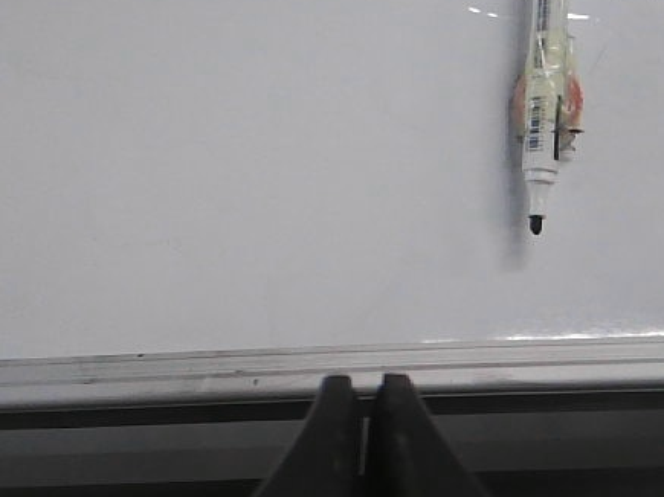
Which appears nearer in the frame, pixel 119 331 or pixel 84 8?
pixel 119 331

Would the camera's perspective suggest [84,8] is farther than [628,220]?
Yes

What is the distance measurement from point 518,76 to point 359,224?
9.8 centimetres

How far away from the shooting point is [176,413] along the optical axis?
0.314 meters

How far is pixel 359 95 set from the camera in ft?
1.098

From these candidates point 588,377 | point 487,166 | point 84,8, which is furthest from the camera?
point 84,8

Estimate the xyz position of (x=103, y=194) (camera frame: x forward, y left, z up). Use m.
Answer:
(0.331, 0.099, 0.024)

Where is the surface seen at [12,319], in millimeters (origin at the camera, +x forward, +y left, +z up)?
(323, 132, -29)

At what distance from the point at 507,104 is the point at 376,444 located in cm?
25.9

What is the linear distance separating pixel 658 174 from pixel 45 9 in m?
0.285

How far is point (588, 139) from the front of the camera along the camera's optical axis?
32.6 cm

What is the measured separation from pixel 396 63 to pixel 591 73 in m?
0.088

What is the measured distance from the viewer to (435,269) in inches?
12.56

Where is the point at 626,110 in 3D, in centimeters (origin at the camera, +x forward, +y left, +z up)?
(32.8, -13.1, 6.1)

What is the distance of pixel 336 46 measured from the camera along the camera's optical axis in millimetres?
340

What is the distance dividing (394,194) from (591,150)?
89mm

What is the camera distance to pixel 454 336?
314mm

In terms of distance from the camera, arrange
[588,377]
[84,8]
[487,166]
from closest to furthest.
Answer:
[588,377] → [487,166] → [84,8]

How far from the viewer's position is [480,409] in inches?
12.28

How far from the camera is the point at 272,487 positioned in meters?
0.083

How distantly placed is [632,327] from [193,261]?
0.187m

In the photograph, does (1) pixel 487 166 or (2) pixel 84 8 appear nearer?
(1) pixel 487 166

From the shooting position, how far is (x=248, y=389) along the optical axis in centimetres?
30.9
